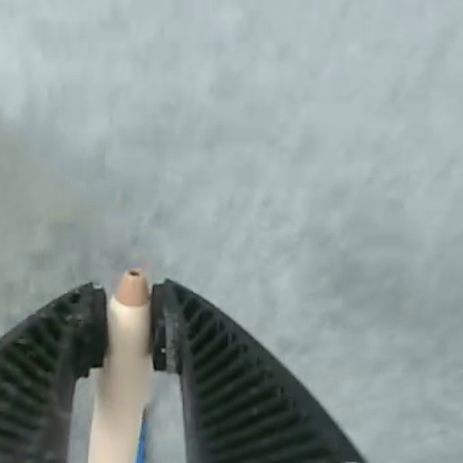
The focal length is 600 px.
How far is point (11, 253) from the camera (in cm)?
25.8
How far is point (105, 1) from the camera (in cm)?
26.5
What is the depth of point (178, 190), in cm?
26.3
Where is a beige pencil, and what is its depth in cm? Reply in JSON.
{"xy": [124, 375], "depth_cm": 14.2}
